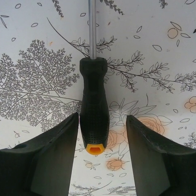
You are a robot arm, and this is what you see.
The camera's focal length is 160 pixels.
Compared to point (158, 178), how much farther from the lens is point (25, 140) (cm)? A rough figure will do. Answer in JSON. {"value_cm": 12}
depth from camera for the screwdriver at (93, 106)
In cm, please. A rough figure will do. Answer in JSON. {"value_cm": 13}
Do you think point (27, 168) or point (25, 27) is closer to the camera? Answer in JSON. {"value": "point (27, 168)"}
What is the true 3D distance from the screwdriver at (93, 106) to point (25, 27) (cm)? A rough figure will do. Answer in JSON. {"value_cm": 8}
How far from point (25, 140) is point (158, 63) (cm)? A rough figure will do. Answer in JSON. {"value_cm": 16}
